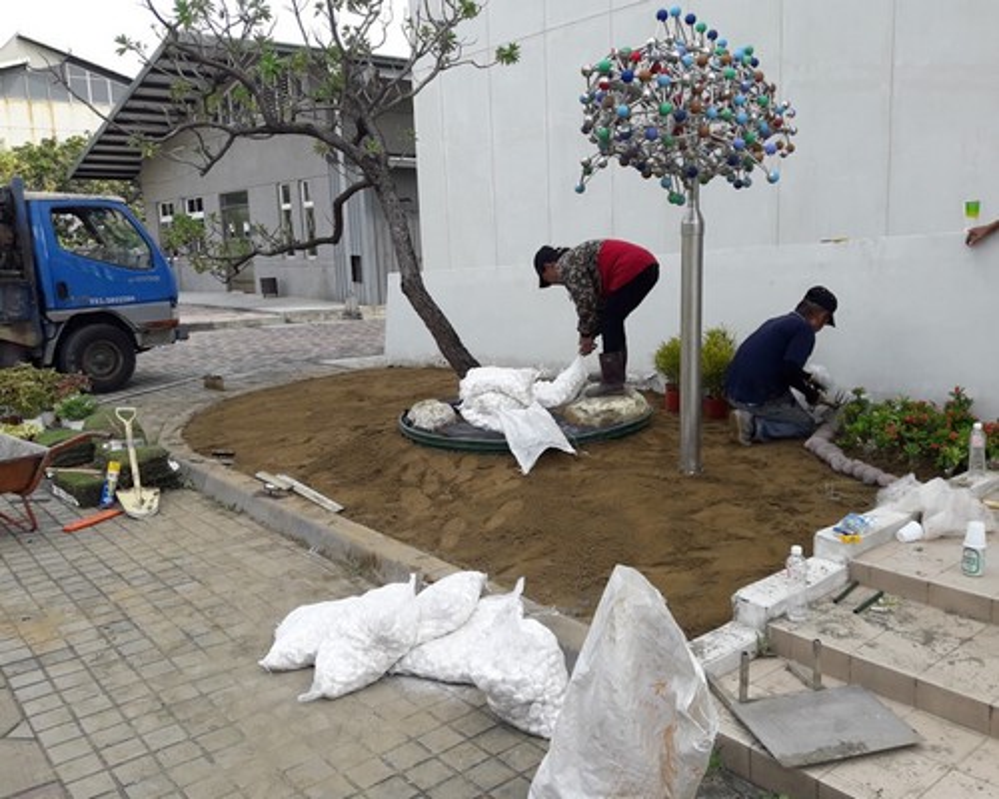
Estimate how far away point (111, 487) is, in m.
6.320
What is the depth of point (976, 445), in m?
4.801
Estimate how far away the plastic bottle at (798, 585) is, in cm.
368.6
